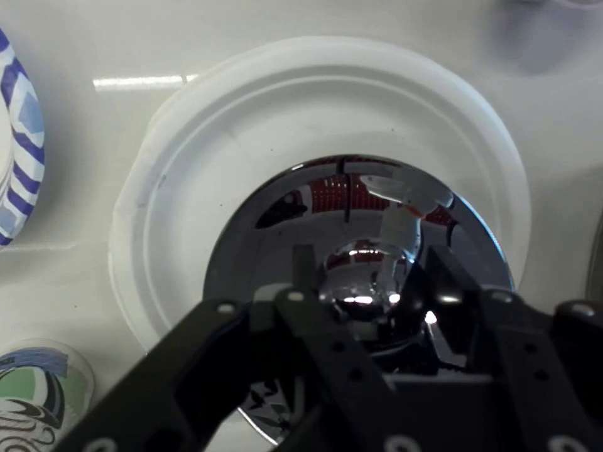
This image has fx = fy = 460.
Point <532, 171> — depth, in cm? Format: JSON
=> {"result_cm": 26.0}
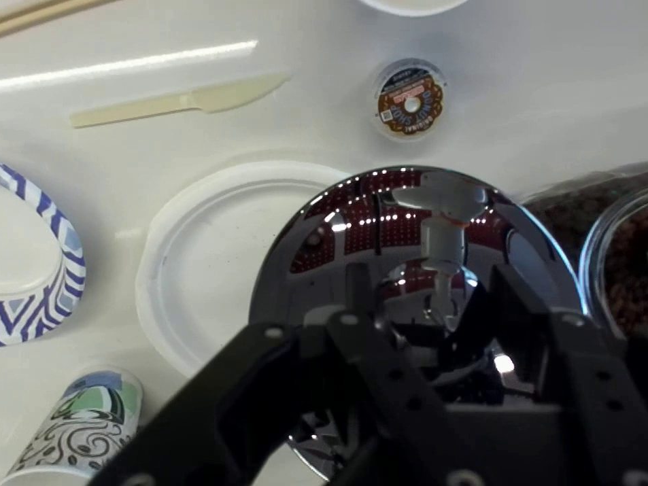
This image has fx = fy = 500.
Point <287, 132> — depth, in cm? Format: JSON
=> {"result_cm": 34.9}
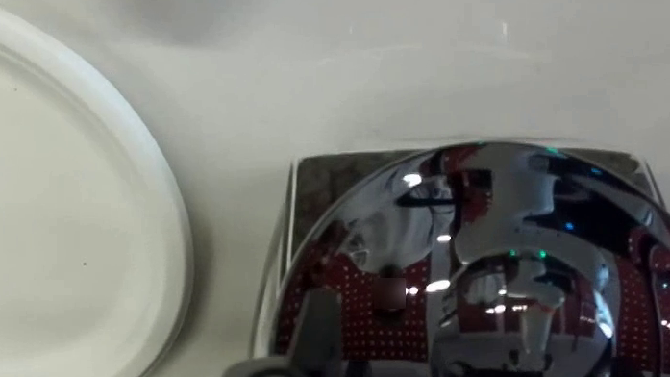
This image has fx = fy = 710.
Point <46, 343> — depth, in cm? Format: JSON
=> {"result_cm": 37.0}
